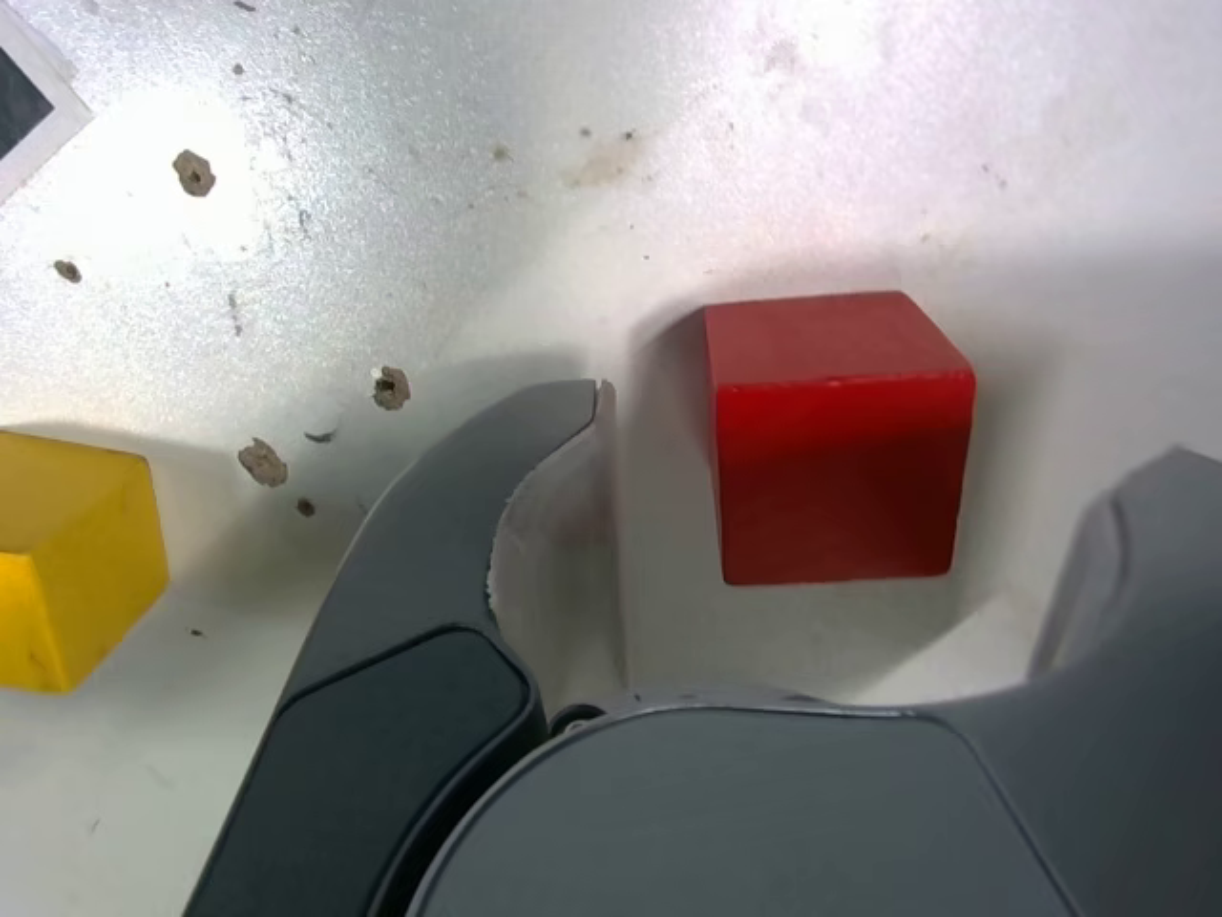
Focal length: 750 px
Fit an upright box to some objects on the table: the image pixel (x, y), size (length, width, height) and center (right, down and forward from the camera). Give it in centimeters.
- red cube: [842, 423], [3.9, 3.6, 4.5], [3.7, -0.7, 13.7] cm

